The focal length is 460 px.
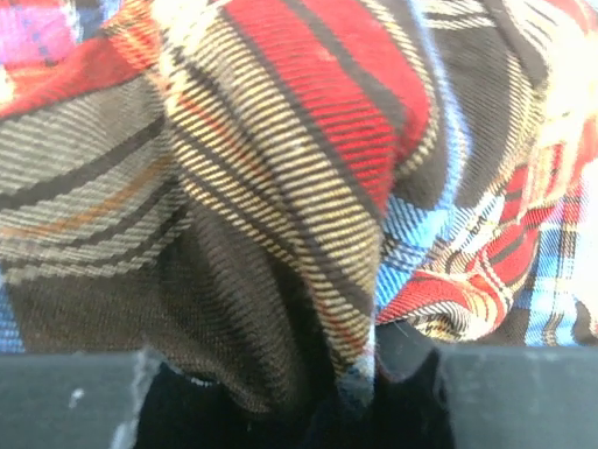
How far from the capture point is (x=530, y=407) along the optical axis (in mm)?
31

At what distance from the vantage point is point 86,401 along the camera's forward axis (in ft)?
0.106

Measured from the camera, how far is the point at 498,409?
0.031 m

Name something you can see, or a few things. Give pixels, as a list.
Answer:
- shirt (300, 111)

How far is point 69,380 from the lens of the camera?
3.4 cm

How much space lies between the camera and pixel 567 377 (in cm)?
3.3

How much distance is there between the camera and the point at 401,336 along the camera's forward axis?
0.085 metres

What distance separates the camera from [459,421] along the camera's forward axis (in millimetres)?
31

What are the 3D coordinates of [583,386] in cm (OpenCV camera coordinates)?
(2.1, 1.2, 3.2)

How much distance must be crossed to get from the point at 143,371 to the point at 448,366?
2.2 cm

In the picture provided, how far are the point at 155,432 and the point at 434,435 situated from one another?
0.019 metres

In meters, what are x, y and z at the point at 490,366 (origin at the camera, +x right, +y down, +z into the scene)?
(0.014, 0.011, 0.033)

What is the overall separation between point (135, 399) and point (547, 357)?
30 mm

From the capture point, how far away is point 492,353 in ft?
0.112
